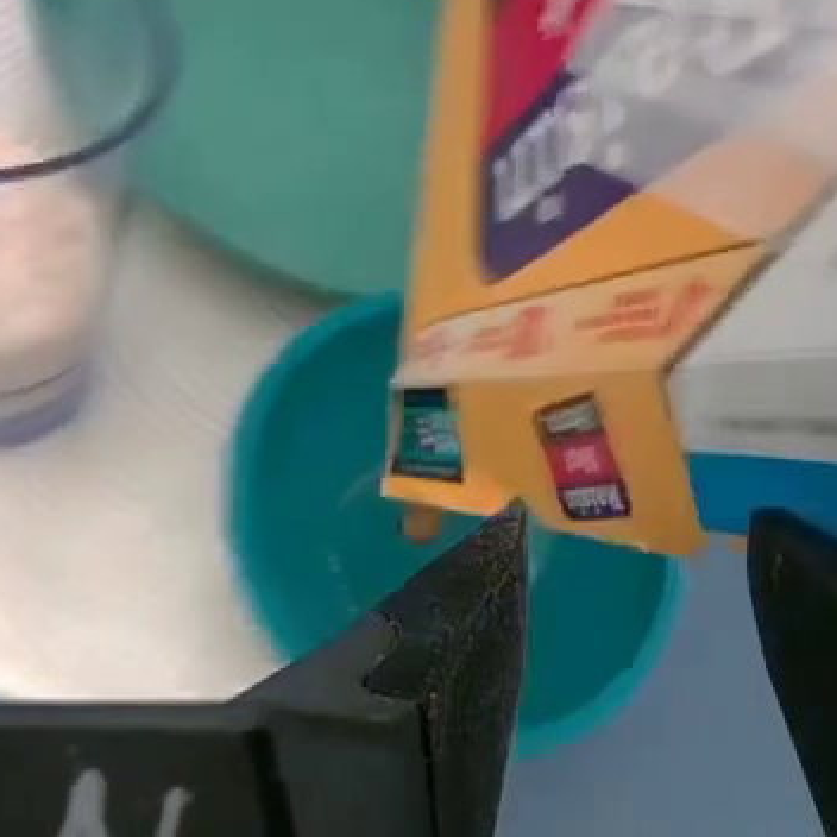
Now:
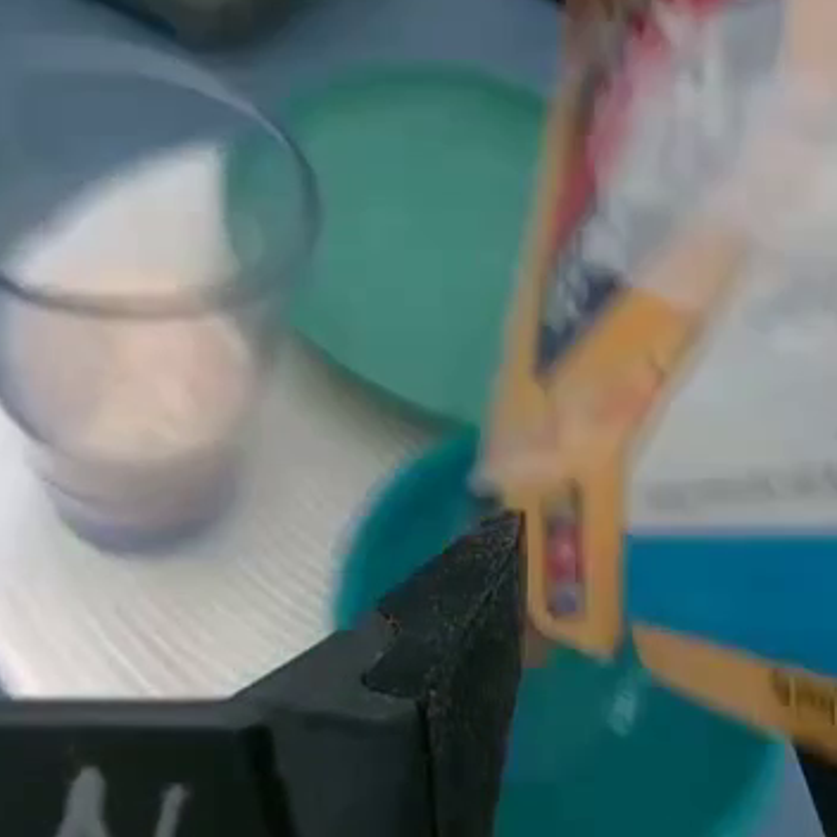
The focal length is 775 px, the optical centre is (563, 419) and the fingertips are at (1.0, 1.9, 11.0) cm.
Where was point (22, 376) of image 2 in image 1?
out of view
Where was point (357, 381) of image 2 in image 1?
[228, 252]
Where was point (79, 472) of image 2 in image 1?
out of view
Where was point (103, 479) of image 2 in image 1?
out of view
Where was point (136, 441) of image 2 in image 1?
out of view
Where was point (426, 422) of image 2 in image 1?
[313, 295]
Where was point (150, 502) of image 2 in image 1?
out of view
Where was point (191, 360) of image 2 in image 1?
[28, 233]
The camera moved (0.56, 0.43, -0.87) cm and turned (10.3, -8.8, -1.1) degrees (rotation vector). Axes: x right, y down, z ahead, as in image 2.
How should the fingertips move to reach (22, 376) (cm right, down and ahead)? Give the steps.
Match in image 1: out of view, so can't triangulate
Estimated depth ≈ 18.1 cm
Right of the camera ≈ -12.8 cm
Down from the camera ≈ -1.0 cm
From the fingertips = (right, down, depth) − fingertips = (-12.8, -1.0, 18.1) − (1.0, 1.9, 11.0) = (-13.8, -2.9, 7.1) cm
Is that point where the fingertips would close? no
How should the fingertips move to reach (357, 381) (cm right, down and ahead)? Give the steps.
Match in image 1: (228, 252)
Lens distortion: small, but the shift is too small to rely on once the turn is undone
Estimated depth ≈ 32.3 cm
Right of the camera = (x − centre x) × depth ÷ focal length = (357 − 563) × 32.3 ÷ 775 = -8.6 cm
Down from the camera = (y − centre y) × depth ÷ focal length = (381 − 419) × 32.3 ÷ 775 = -1.6 cm
From the fingertips = (right, down, depth) − fingertips = (-8.6, -1.6, 32.3) − (1.0, 1.9, 11.0) = (-9.6, -3.5, 21.3) cm
Is that point where the fingertips would close? no
